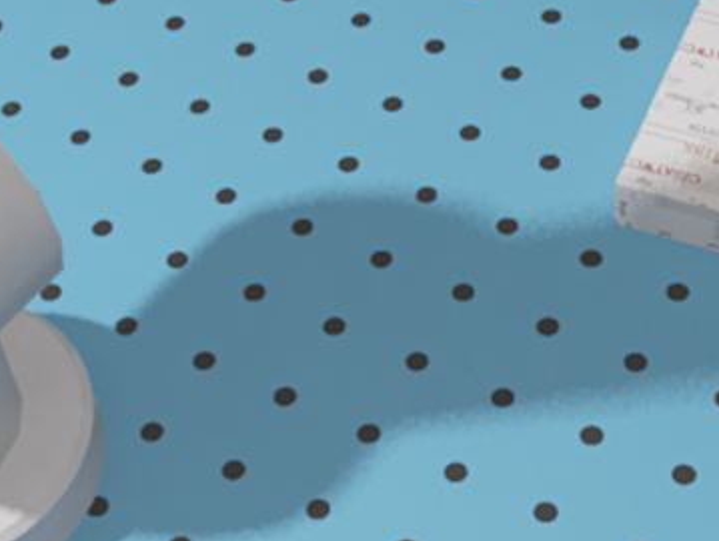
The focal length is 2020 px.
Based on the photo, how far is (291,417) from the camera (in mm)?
853

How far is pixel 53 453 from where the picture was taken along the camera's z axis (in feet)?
2.658

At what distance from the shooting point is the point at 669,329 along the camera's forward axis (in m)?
0.864

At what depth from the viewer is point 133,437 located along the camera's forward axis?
0.854m

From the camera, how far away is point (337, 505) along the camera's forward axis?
32.47 inches

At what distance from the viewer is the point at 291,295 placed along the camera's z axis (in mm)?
893
